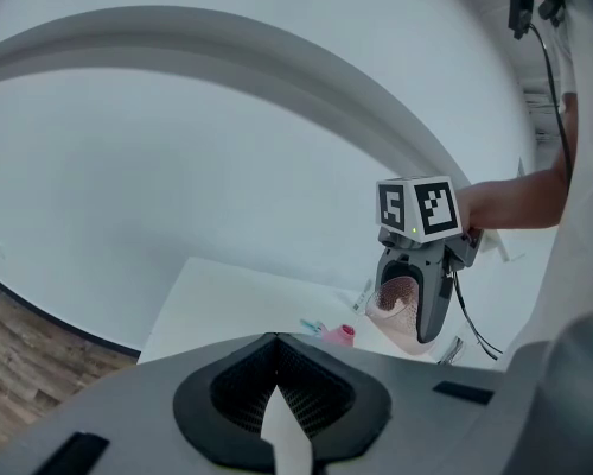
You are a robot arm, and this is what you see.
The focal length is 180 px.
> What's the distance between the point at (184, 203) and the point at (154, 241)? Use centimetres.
The distance is about 18.3 cm.
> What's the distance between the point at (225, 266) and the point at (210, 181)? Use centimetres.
The distance is about 29.1 cm.
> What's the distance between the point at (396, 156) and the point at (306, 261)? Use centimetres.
The distance is about 60.3 cm.
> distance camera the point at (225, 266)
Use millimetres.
Depth: 565 mm.
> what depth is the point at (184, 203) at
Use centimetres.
52.3 cm, roughly.
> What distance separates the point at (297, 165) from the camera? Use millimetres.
602 mm, roughly.
